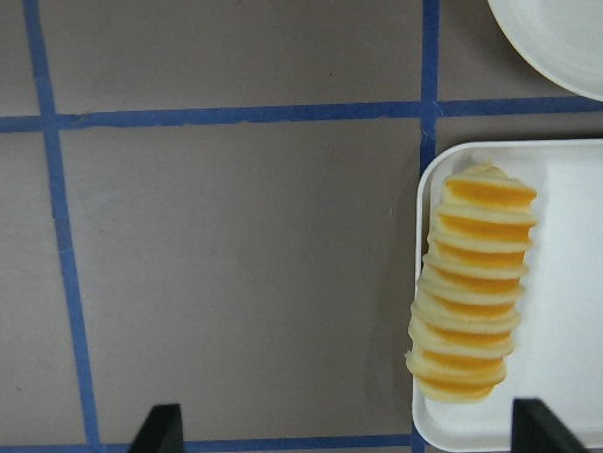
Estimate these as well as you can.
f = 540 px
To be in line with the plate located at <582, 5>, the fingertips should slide 15 centimetres right.
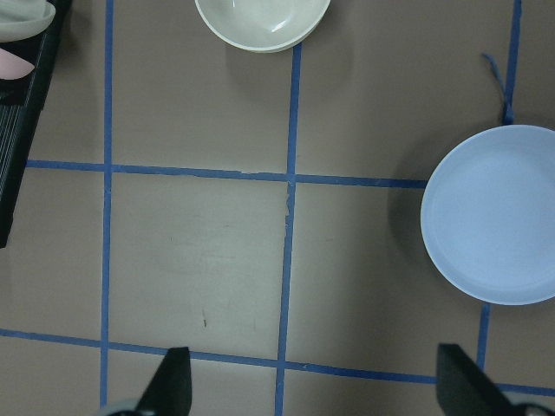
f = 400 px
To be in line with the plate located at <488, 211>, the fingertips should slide 23 centimetres right.
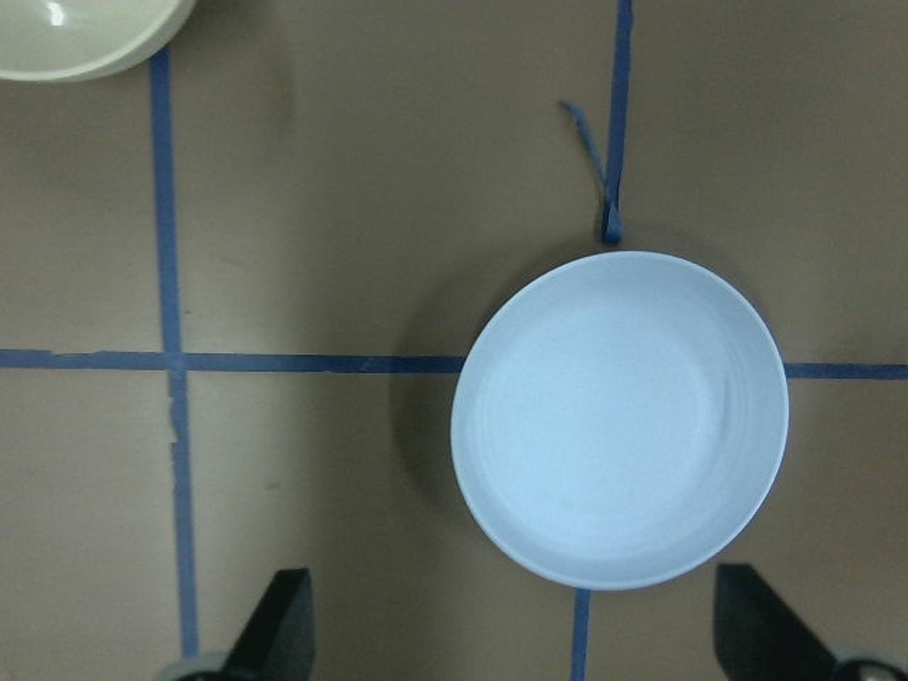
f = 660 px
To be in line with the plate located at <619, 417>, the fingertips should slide 10 centimetres right.
